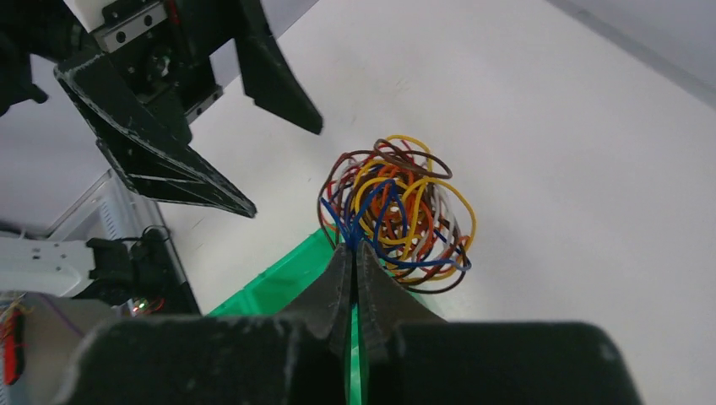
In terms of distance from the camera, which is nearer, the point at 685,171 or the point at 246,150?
the point at 685,171

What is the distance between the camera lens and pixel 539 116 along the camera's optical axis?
472 millimetres

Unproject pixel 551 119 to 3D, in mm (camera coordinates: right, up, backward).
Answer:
(248, 111, -465)

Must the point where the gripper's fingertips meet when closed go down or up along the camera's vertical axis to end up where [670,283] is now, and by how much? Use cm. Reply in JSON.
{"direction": "down", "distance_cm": 6.3}

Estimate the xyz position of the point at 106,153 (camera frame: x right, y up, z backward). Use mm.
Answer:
(-147, 31, -210)

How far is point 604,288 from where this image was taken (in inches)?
15.63

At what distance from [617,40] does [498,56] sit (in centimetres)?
14.3

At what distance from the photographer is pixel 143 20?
0.208 metres

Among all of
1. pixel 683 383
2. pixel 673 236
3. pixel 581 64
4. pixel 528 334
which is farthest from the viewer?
pixel 581 64

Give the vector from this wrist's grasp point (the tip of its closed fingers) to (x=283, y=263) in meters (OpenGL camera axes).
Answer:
(-0.095, -0.056, -0.315)

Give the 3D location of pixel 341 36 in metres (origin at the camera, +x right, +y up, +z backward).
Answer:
(-0.030, 0.294, -0.631)

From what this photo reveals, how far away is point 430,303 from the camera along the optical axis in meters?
0.463

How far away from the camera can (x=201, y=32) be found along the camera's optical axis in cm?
23.8

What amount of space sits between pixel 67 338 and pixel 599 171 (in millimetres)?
926

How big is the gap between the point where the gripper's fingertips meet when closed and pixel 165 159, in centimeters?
15.0

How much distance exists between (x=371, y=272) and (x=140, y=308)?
2.119 feet

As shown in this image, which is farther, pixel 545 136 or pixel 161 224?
pixel 161 224

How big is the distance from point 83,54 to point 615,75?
0.539 meters

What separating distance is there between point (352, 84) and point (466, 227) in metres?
0.298

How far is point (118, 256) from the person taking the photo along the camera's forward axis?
0.571 meters

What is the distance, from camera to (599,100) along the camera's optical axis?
1.475 ft

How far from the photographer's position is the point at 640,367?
0.369 m

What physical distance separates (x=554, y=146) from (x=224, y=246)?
20.23 inches

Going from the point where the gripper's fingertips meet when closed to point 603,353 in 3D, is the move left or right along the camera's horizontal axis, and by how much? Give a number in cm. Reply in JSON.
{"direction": "right", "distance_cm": 2.2}

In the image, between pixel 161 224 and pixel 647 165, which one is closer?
pixel 647 165

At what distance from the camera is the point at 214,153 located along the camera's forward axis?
26.43 inches

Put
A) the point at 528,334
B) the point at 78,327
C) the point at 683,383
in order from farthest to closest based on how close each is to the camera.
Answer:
the point at 78,327
the point at 683,383
the point at 528,334
